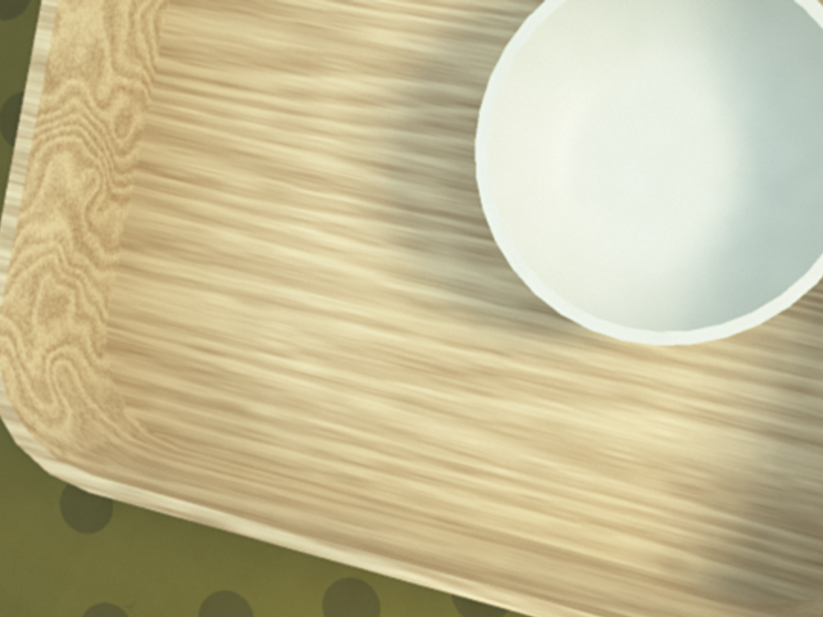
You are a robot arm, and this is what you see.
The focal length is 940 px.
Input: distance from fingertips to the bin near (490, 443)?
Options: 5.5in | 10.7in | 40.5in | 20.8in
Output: 5.5in
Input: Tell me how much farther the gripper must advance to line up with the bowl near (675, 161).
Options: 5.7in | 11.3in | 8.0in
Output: 5.7in
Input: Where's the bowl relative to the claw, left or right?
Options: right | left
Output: right
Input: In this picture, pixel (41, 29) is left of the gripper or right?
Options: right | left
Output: left
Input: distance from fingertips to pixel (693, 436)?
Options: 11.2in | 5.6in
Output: 5.6in
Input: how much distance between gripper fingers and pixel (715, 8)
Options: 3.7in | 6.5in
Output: 6.5in
